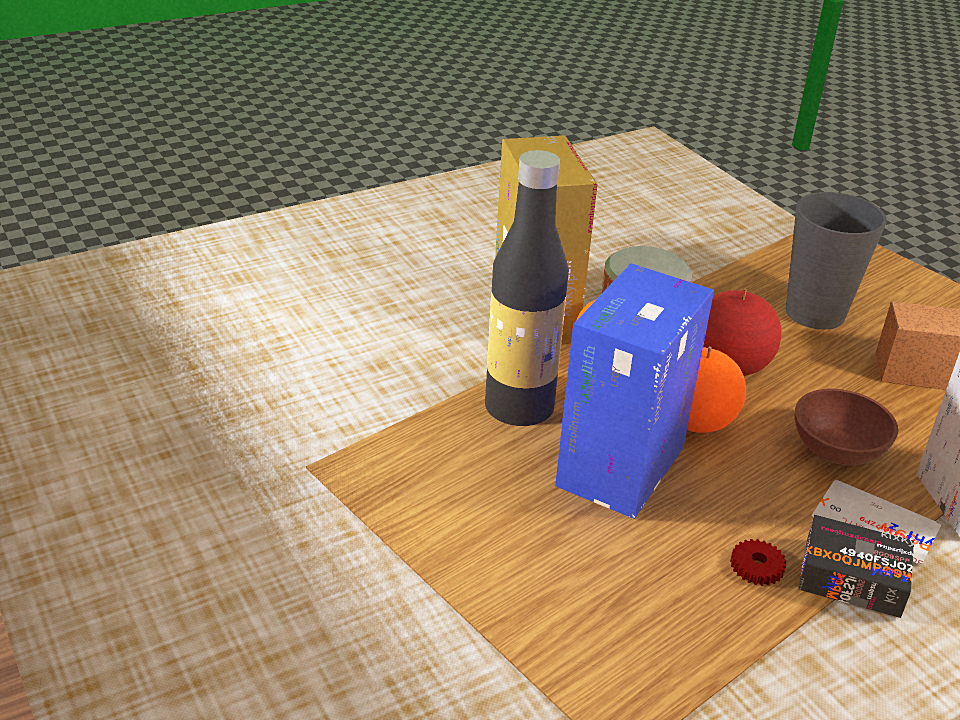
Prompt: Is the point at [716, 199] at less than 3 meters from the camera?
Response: yes

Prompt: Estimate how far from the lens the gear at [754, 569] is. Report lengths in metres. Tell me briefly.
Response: 0.827 meters.

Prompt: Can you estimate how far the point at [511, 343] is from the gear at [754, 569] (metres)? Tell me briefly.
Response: 0.254 meters or so.

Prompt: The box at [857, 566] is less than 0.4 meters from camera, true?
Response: no

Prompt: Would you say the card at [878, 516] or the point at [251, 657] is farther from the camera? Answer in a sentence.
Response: The card at [878, 516] is further.

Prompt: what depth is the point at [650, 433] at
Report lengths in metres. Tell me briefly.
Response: Close to 0.828 meters.

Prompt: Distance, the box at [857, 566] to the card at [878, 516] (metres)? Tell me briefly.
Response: 0.095 meters

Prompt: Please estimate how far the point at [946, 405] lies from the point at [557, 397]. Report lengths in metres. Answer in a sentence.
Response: My estimate is 0.313 meters.

